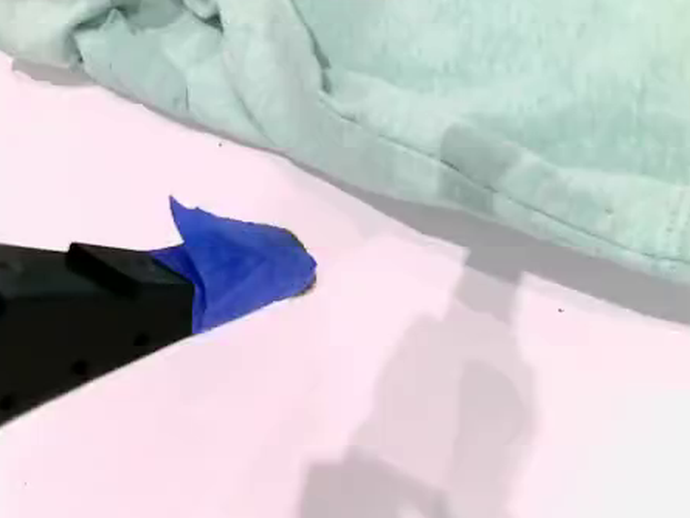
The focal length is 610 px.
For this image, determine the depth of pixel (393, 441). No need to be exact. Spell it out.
Sixteen centimetres
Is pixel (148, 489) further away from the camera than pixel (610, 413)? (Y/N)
Y
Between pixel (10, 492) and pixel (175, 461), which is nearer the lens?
Pixel (175, 461)
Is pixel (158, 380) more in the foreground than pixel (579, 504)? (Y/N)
N
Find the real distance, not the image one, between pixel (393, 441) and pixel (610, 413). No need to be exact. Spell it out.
Five centimetres
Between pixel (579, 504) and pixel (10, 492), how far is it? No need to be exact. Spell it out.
Twenty-two centimetres
